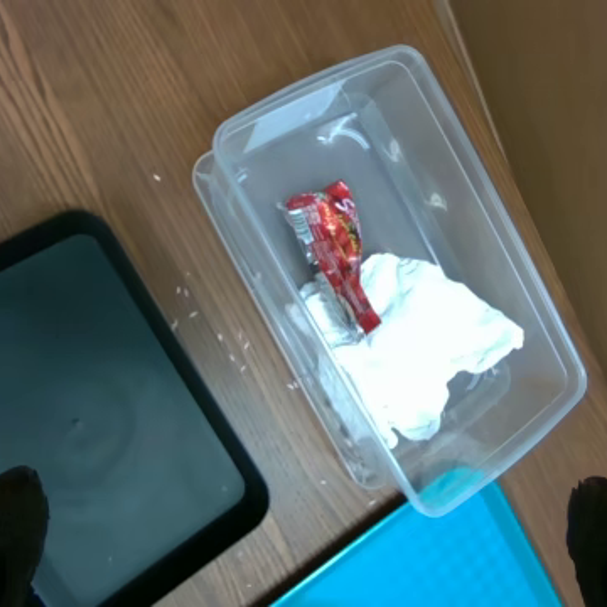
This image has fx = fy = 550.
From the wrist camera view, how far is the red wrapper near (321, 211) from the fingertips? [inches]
15.2
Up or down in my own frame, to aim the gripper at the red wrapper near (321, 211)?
down
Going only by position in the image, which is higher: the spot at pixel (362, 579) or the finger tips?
the finger tips
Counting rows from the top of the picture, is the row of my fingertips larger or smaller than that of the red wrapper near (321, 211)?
larger
